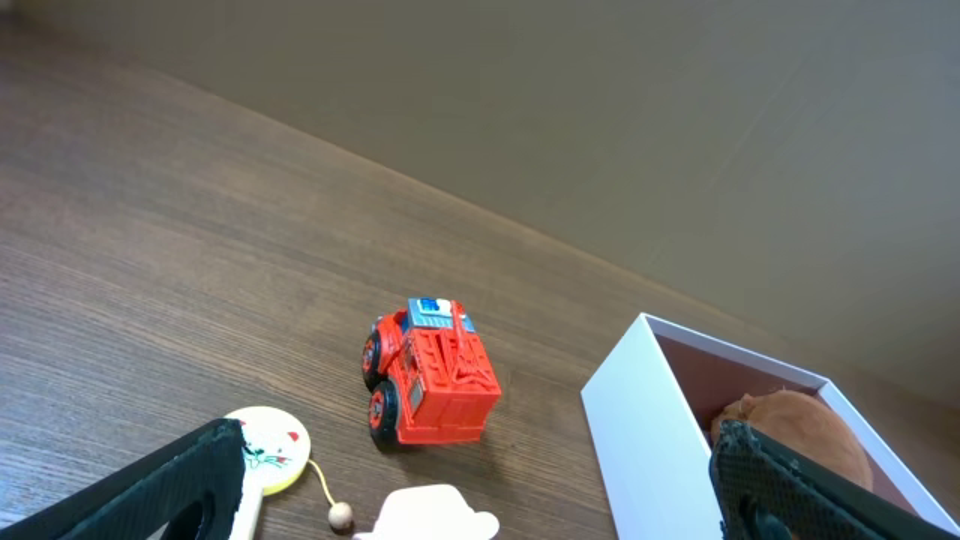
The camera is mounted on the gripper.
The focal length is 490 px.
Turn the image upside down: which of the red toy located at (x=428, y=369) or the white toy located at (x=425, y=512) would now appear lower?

The red toy

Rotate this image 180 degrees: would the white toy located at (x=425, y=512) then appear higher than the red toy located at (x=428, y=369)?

Yes

